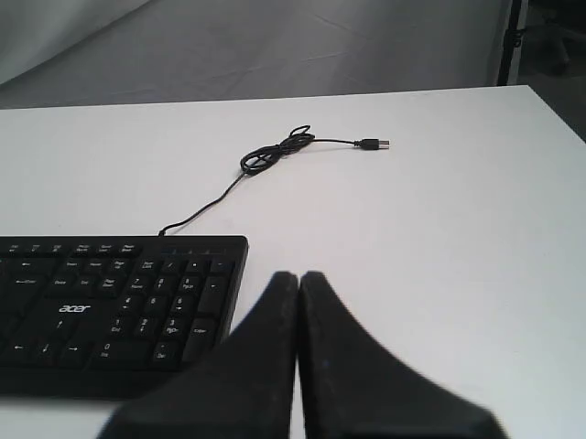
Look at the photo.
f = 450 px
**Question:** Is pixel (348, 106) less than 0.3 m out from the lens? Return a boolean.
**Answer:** False

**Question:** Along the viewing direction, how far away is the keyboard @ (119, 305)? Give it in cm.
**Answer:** 31.5 cm or so.

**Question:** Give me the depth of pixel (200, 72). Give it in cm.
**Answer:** That's 112.2 cm.

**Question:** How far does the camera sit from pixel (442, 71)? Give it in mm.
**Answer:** That's 1106 mm.

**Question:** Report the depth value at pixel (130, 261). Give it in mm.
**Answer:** Maybe 350 mm.

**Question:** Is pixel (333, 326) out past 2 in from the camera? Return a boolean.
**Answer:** True

